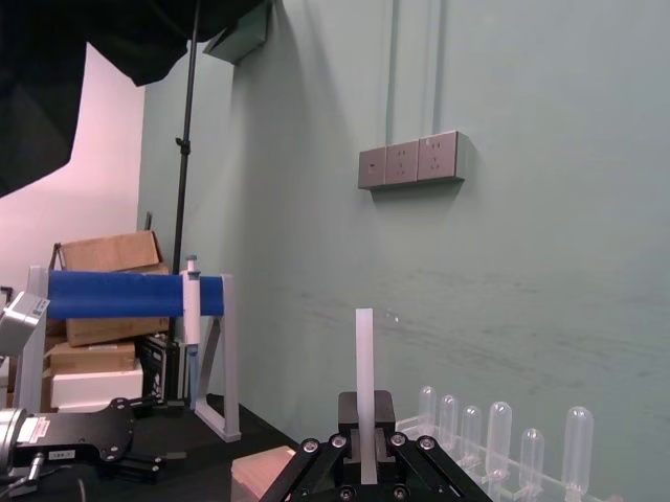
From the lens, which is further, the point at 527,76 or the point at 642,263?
the point at 527,76

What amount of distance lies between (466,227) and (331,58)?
649 mm

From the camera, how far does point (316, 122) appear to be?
1152 mm

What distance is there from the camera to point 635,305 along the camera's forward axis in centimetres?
56.6

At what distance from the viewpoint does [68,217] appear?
229.5cm

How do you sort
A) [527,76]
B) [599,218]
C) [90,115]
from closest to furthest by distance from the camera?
[599,218] → [527,76] → [90,115]

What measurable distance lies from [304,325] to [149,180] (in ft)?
5.538

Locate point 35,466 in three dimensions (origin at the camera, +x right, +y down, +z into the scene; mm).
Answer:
(-273, 188, 367)

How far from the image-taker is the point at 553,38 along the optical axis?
67.2cm

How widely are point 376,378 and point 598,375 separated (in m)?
0.457

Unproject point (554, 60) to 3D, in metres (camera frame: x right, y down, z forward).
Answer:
(0.352, -0.324, 0.668)

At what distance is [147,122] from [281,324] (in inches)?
72.65

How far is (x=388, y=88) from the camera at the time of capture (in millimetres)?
948

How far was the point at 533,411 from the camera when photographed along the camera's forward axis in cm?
66.5

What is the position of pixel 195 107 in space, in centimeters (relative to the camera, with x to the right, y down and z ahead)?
(-65.0, -68.1, 185.3)

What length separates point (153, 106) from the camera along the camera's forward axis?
7.756 feet

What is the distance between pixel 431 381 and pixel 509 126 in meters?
0.501

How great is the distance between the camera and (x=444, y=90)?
2.725 feet

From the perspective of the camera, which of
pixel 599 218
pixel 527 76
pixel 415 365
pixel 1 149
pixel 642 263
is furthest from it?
pixel 1 149

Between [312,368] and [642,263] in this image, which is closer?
[642,263]

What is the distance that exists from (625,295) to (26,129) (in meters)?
1.410

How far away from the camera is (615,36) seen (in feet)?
1.985
